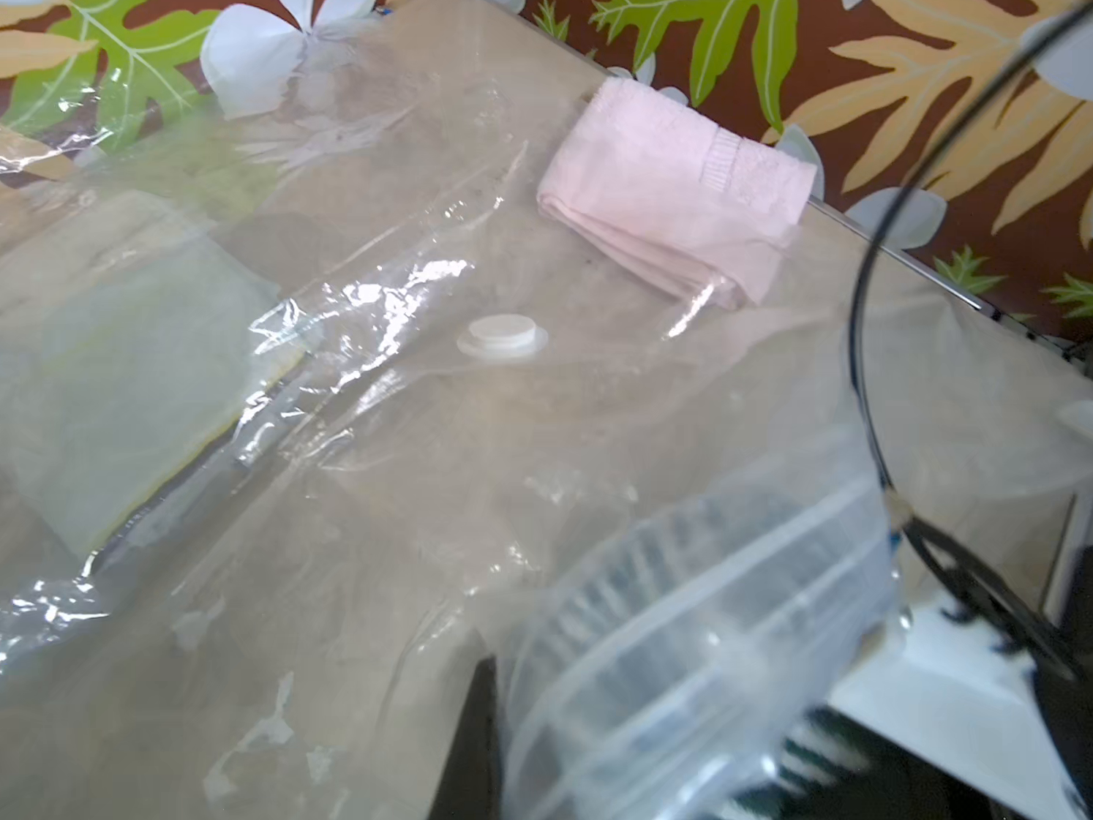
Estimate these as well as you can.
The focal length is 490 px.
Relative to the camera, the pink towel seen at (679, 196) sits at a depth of 392 millimeters.
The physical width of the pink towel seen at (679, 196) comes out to 190 millimeters.
